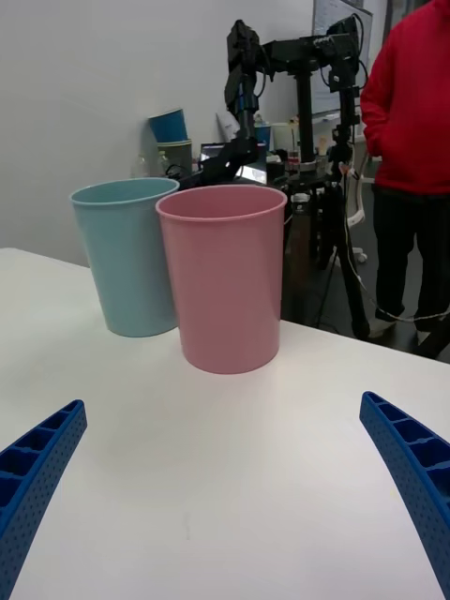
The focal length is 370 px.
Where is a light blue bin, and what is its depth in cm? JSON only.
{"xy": [122, 238], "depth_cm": 51.1}
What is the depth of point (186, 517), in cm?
33.6
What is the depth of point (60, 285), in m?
0.79
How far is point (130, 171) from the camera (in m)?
2.01
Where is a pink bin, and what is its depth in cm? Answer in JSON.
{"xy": [225, 261], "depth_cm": 42.0}
